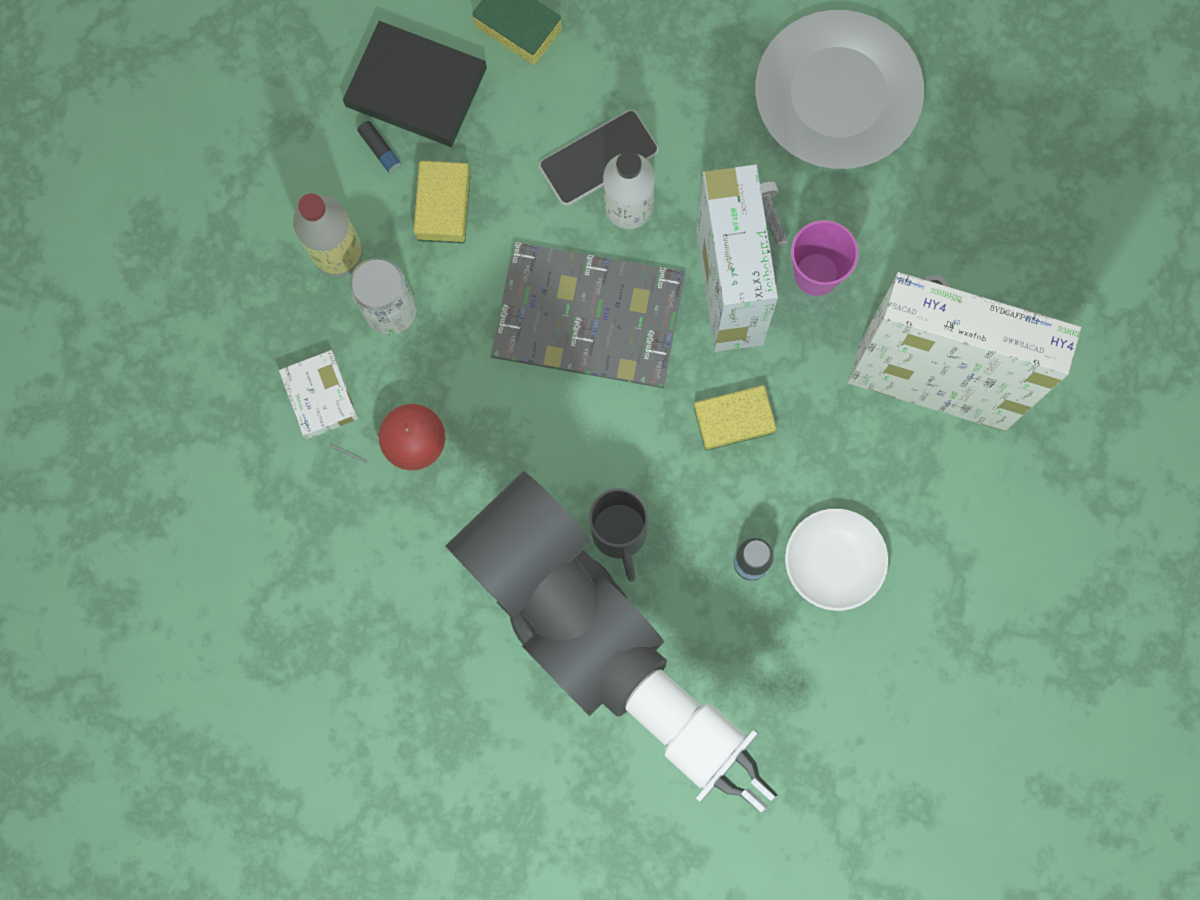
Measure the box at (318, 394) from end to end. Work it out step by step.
Actual size ≈ 9.3 cm
Endpoints: (305, 360), (331, 429)
Size in the image = √((331 - 305)² + (429 - 360)²) = 74 px
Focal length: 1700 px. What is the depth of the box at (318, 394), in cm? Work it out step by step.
Depth = focal length · actual size / size in the image = 1700 · 9.3 / 74 = 213.6 cm
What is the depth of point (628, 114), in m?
2.174
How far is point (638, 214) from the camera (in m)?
2.104
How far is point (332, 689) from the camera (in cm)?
205.6
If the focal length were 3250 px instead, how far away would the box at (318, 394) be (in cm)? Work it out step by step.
Depth = focal length · actual size / size in the image = 3250 · 9.3 / 74 = 408.4 cm
